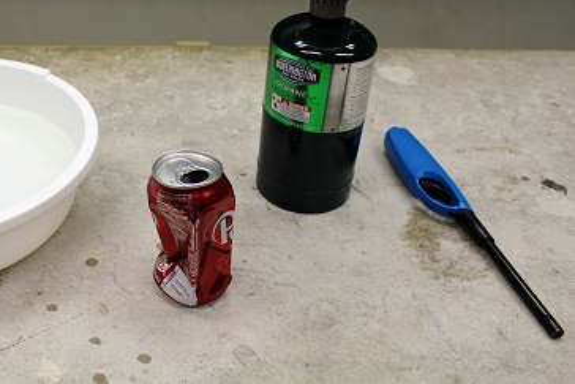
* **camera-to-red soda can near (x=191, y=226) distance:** 25.3 in
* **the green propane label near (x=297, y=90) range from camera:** 28.8 in
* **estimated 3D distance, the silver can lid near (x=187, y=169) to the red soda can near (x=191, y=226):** 1.9 in
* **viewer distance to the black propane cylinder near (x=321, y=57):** 27.9 in
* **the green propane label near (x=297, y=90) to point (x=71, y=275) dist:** 10.2 in
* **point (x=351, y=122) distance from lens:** 29.2 in
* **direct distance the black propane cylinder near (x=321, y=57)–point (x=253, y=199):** 7.0 in
